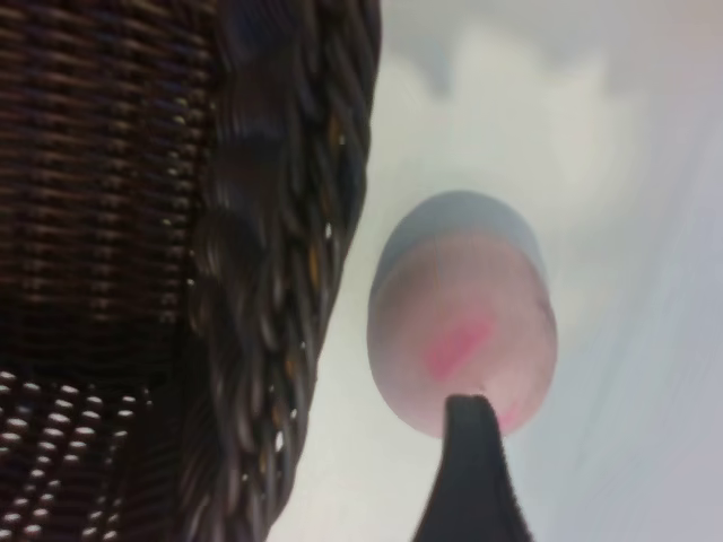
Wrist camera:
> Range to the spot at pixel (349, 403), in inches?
9.0
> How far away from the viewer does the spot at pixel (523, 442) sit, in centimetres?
24.1
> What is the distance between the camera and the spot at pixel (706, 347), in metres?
0.235
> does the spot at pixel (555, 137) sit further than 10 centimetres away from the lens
yes
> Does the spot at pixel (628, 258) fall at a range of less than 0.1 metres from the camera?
no
